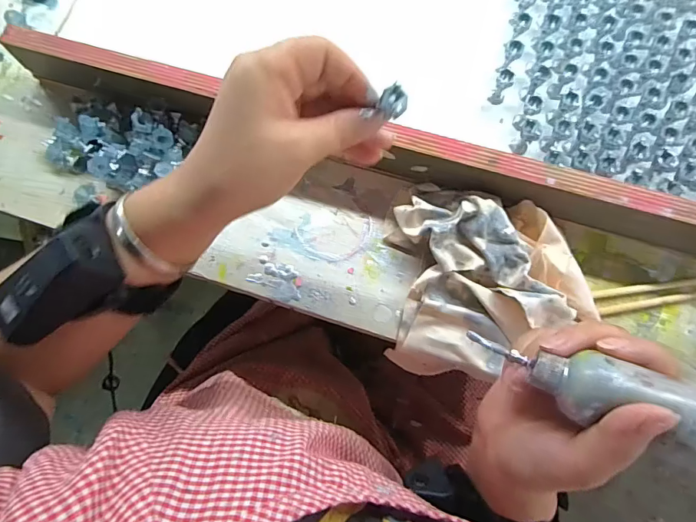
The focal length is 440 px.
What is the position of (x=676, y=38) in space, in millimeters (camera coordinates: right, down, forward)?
(268, -182, 372)

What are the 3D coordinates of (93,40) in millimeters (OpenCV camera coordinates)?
(-239, -206, 398)

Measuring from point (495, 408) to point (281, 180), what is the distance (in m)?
0.191

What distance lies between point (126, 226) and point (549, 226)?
0.279 metres

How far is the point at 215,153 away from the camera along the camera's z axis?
0.219 meters

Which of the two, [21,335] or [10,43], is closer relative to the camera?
[21,335]

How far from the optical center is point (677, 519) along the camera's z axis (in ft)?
3.436

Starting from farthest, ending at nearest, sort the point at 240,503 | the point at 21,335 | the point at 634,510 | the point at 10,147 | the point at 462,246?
the point at 634,510 → the point at 10,147 → the point at 462,246 → the point at 21,335 → the point at 240,503

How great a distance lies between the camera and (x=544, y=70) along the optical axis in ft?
1.174

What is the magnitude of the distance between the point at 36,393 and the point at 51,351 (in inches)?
1.40

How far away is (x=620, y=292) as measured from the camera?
342 millimetres

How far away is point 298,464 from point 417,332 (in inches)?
5.56

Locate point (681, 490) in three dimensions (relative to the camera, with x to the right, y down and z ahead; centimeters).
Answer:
(77.8, 53.8, 105.7)

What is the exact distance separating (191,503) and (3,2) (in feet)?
1.575

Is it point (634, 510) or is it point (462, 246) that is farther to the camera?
point (634, 510)

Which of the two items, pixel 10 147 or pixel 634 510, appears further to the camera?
pixel 634 510

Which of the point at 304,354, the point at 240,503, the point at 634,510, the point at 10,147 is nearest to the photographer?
the point at 240,503

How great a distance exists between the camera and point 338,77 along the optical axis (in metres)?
0.233

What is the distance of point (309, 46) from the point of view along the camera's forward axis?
0.219m

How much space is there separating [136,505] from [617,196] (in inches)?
13.34

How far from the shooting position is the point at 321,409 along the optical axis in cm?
40.4

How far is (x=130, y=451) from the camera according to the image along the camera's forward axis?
196 mm

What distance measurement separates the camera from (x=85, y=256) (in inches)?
7.72
